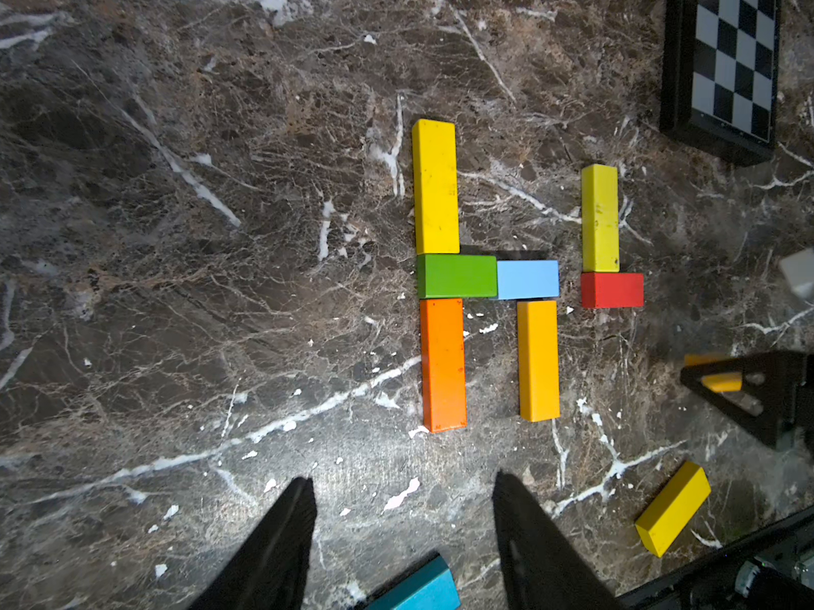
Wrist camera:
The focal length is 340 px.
left or right for the green block seen at [453, 276] Right
What's the approach distance from the fingertips to the green block seen at [453, 276]? About 167 mm
left or right of the jaws: the orange block seen at [443, 339] Right
how far should the hand go to the side and up or down to be in front of the long yellow block seen at [673, 507] Right: 262 mm and down: 228 mm
